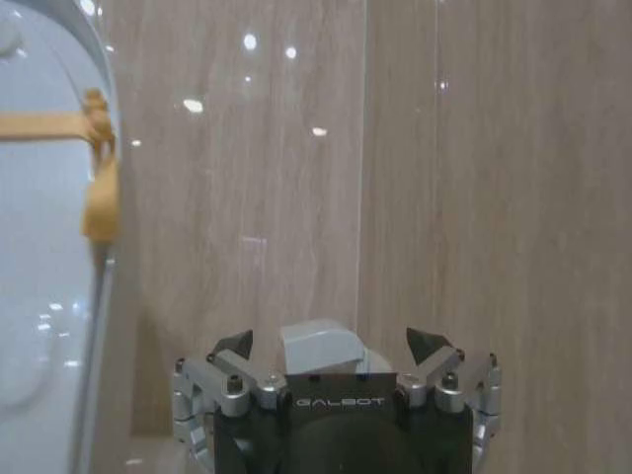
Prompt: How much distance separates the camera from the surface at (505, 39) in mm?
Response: 265 mm.

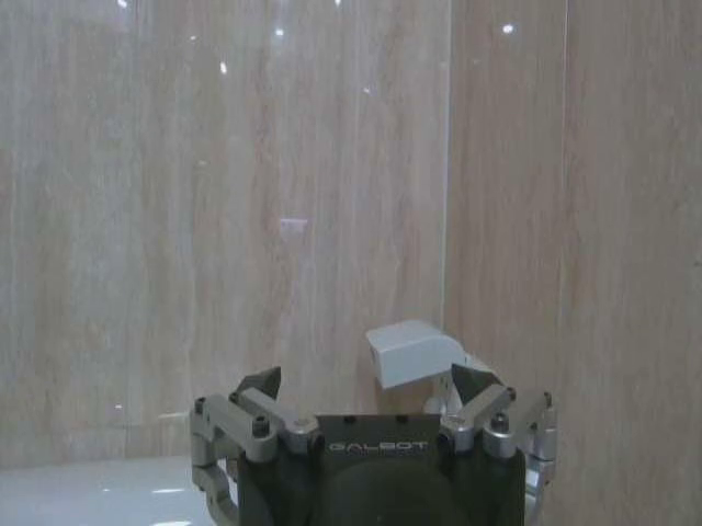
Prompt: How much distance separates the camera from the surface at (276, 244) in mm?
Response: 522 mm.

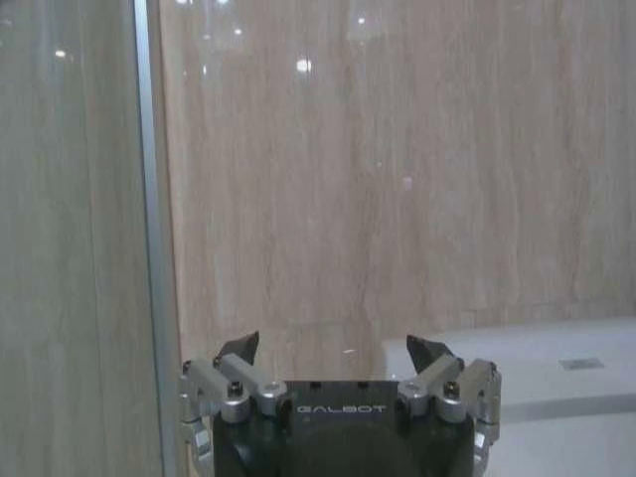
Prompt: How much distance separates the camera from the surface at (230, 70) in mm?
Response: 626 mm.

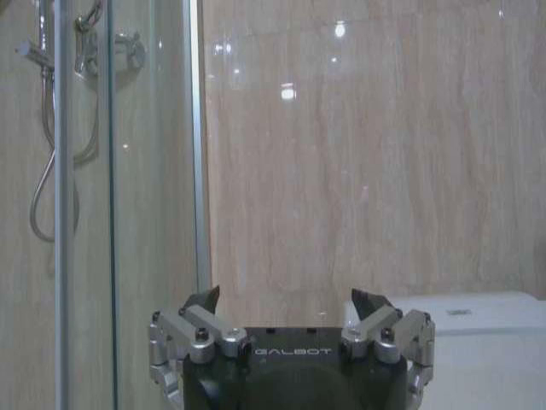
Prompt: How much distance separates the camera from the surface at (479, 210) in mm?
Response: 739 mm.

